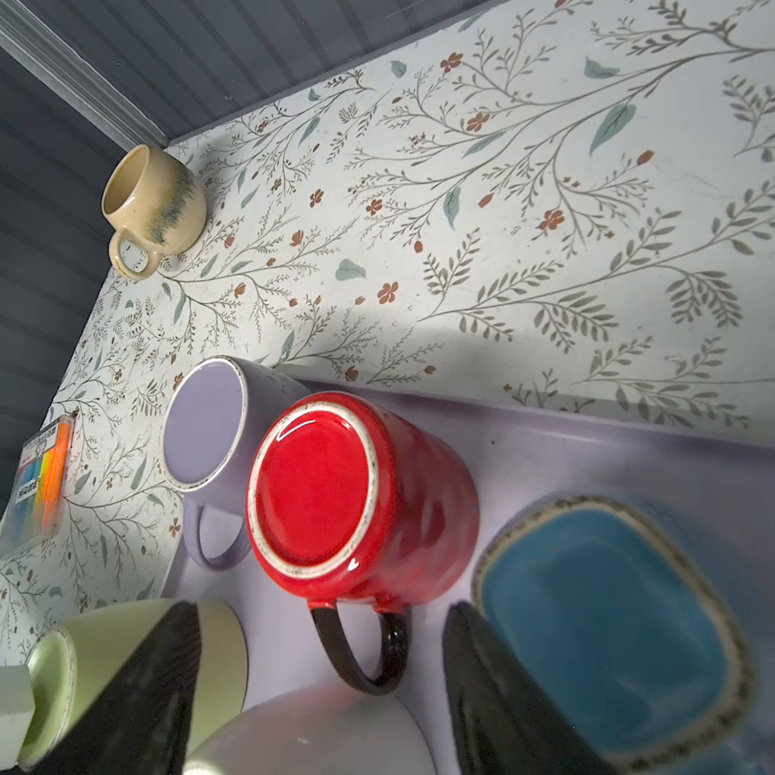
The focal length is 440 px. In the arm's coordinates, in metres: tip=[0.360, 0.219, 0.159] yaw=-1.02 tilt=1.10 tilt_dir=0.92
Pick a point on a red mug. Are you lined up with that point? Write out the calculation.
Red mug: at (364, 500)
Where the gripper would land if it went straight down: (505, 630)
Gap right in the image ~ -0.020 m
Gap up in the image ~ 0.040 m
Image right, in the arm's axes = (cos(yaw), sin(yaw)) = (cos(-1.02), sin(-1.02)) = (0.523, -0.852)
Image up, in the arm's axes = (-sin(yaw), cos(yaw)) = (0.852, 0.523)
Move = gap right * image right + gap up * image up = -0.020 * (0.523, -0.852) + 0.040 * (0.852, 0.523) = (0.024, 0.038) m
Target = tip + move = (0.360, 0.219) + (0.024, 0.038) = (0.384, 0.257) m
Distance to move = sqrt(0.024**2 + 0.038**2) = 0.045 m
Lined up (within 0.02 m)? 0.045 >= 0.02, so no
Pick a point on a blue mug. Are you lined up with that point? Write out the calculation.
Blue mug: at (619, 603)
Where the gripper would land if it went straight down: (505, 630)
Gap right in the image ~ 0.055 m
Gap up in the image ~ 0.003 m
Image right, in the arm's axes = (cos(yaw), sin(yaw)) = (cos(-1.02), sin(-1.02)) = (0.523, -0.852)
Image up, in the arm's axes = (-sin(yaw), cos(yaw)) = (0.852, 0.523)
Move = gap right * image right + gap up * image up = 0.055 * (0.523, -0.852) + 0.003 * (0.852, 0.523) = (0.031, -0.045) m
Target = tip + move = (0.360, 0.219) + (0.031, -0.045) = (0.391, 0.174) m
Distance to move = sqrt(0.031**2 + (-0.045)**2) = 0.055 m
Lined up (within 0.02 m)? 0.055 >= 0.02, so no
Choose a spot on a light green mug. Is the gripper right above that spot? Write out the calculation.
Light green mug: at (82, 651)
Where the gripper would land if it went straight down: (505, 630)
Gap right in the image ~ -0.178 m
Gap up in the image ~ -0.008 m
Image right, in the arm's axes = (cos(yaw), sin(yaw)) = (cos(-1.02), sin(-1.02)) = (0.523, -0.852)
Image up, in the arm's axes = (-sin(yaw), cos(yaw)) = (0.852, 0.523)
Move = gap right * image right + gap up * image up = -0.178 * (0.523, -0.852) + (-0.008) * (0.852, 0.523) = (-0.100, 0.147) m
Target = tip + move = (0.360, 0.219) + (-0.100, 0.147) = (0.260, 0.366) m
Distance to move = sqrt((-0.100)**2 + 0.147**2) = 0.178 m
Lined up (within 0.02 m)? 0.178 >= 0.02, so no
